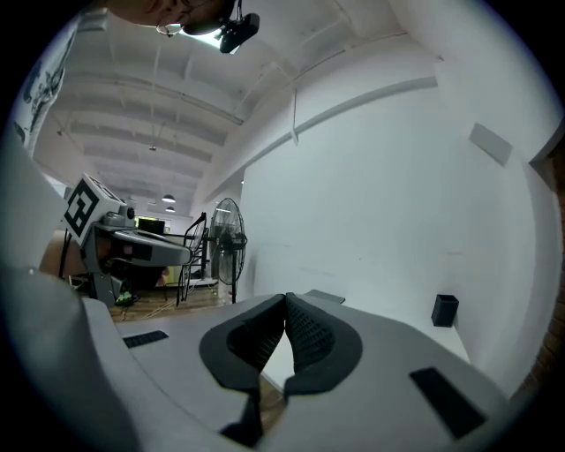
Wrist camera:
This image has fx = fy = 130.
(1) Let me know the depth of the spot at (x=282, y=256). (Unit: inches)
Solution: roughly 44.1 inches
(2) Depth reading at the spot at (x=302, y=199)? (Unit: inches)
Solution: roughly 40.9 inches
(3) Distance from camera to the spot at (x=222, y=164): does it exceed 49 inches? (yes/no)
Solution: yes
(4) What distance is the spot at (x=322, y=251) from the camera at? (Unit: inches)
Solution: roughly 33.7 inches
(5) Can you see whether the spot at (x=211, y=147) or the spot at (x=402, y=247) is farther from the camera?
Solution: the spot at (x=211, y=147)
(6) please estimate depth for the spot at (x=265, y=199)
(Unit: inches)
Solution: roughly 55.5 inches
